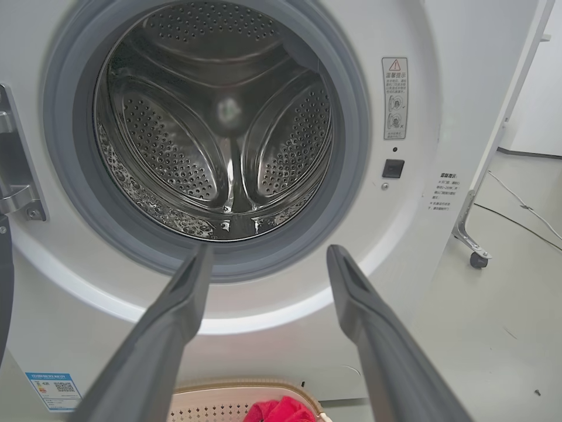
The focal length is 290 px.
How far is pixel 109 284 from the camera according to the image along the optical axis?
33.9cm

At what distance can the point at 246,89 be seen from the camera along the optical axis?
518 mm

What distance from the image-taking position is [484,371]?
0.62 metres

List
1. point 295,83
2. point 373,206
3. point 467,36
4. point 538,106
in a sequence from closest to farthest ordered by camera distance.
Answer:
point 467,36
point 373,206
point 295,83
point 538,106

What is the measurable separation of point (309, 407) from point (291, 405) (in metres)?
0.03

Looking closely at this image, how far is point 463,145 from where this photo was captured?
11.40 inches

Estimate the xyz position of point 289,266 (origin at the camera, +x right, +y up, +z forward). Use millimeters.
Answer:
(10, -71, 364)

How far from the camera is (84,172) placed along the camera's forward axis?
0.28 meters

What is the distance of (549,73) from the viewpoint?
2.30 metres

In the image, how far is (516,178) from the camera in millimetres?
1900

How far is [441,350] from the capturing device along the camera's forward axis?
2.157 feet

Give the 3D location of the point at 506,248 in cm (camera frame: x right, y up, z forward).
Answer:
(84.3, -14.0, 108.4)

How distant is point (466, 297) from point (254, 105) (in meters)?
0.78

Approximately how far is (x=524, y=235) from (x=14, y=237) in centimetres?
156.1

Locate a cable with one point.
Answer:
(547, 226)

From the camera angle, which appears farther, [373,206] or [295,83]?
[295,83]

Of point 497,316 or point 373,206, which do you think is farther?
point 497,316

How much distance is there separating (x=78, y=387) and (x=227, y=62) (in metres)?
0.55
